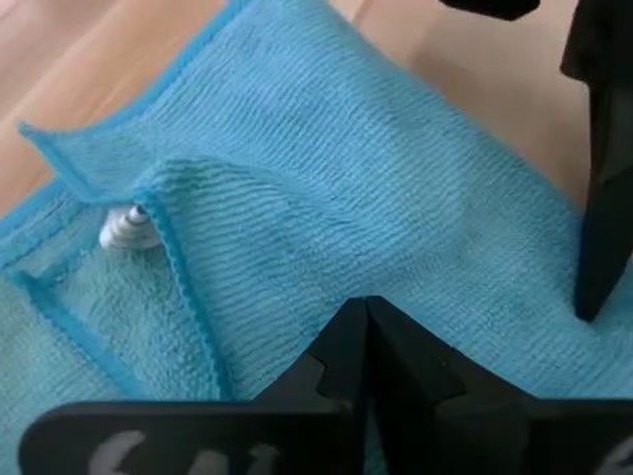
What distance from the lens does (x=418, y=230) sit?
0.118 metres

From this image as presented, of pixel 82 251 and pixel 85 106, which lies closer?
pixel 82 251

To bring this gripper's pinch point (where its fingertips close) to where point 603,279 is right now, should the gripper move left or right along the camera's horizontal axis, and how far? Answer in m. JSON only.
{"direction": "right", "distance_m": 0.065}

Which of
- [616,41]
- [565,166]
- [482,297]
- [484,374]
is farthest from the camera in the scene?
[565,166]

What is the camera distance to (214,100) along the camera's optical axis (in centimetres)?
13.9

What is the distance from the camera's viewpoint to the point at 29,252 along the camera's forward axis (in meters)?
0.120

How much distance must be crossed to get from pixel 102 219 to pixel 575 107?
0.163 metres

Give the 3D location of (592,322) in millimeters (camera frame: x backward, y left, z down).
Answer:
(-116, -77, 24)

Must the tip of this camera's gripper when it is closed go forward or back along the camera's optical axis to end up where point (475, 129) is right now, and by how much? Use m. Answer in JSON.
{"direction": "forward", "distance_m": 0.028}

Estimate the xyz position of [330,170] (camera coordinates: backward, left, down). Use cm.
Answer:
(-12.8, -0.4, -2.0)

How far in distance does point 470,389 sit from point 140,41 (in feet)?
0.539

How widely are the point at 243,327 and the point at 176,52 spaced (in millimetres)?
109

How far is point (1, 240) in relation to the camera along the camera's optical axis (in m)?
0.121

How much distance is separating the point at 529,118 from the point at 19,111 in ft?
0.578

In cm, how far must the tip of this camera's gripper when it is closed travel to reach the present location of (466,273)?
3.4

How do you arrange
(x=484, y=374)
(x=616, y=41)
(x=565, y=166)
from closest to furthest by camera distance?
(x=484, y=374), (x=616, y=41), (x=565, y=166)

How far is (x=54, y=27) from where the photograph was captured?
163mm

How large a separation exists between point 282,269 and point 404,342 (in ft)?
0.146

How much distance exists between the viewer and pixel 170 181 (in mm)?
115

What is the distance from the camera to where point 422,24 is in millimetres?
169

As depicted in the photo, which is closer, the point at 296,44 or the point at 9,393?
the point at 9,393

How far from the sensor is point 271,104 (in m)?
0.136

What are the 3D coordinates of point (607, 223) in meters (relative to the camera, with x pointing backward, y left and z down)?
(-0.108, -0.075, -0.004)

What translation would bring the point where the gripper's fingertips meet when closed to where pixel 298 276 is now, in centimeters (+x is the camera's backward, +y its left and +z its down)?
(-0.2, 1.6, -1.0)

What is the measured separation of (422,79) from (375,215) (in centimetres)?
6.8

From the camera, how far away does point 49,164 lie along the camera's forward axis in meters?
0.137
